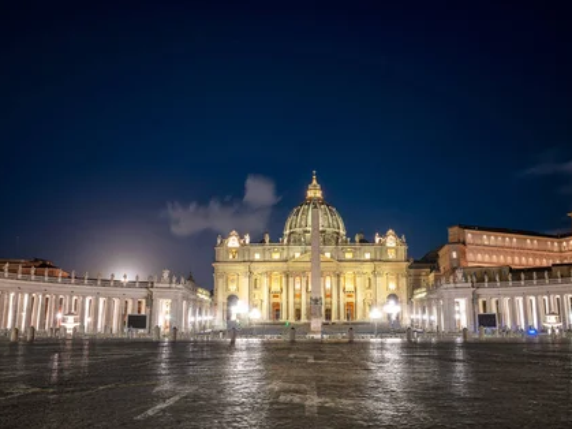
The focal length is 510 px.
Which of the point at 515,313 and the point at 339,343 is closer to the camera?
the point at 339,343

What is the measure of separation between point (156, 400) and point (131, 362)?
32.6ft

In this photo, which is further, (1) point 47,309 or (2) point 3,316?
(1) point 47,309

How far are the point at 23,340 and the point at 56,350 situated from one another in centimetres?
1432

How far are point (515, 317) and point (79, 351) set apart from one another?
64849mm

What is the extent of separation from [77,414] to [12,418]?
0.81m

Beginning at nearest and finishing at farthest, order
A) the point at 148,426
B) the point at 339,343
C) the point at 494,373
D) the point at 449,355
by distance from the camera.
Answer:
the point at 148,426 < the point at 494,373 < the point at 449,355 < the point at 339,343

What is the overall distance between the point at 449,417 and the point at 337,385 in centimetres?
414

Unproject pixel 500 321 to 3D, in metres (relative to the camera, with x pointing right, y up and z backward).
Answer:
(31.64, -15.81, -74.08)

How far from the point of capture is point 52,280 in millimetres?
65804

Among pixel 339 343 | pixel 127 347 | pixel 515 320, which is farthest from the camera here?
pixel 515 320

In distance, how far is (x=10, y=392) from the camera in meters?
9.72

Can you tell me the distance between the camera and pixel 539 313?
70.1 m

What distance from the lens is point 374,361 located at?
1862 centimetres

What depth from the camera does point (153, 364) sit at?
1730 cm

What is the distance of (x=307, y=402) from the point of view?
338 inches

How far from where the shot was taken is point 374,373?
540 inches

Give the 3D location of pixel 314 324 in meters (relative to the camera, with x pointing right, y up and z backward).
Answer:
(3.45, -13.03, -60.54)

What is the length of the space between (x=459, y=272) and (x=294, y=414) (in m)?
74.2

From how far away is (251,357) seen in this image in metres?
21.5

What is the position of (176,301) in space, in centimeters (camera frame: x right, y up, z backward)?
(-1581, -1264, -7541)

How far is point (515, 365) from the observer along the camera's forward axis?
16.0 meters

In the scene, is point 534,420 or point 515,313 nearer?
point 534,420
